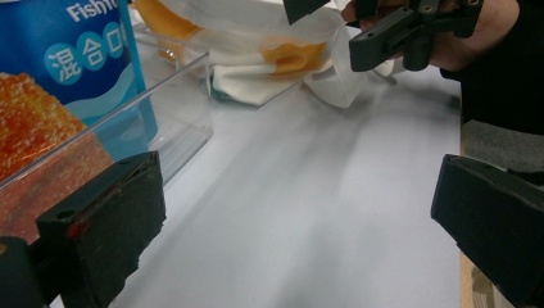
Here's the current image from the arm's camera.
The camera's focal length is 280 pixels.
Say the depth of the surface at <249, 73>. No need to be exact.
About 28 centimetres
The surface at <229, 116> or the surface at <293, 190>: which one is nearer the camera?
The surface at <293, 190>
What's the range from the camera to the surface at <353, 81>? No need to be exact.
About 24 centimetres
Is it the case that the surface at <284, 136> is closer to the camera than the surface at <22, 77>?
No
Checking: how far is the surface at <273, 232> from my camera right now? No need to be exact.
About 19 centimetres
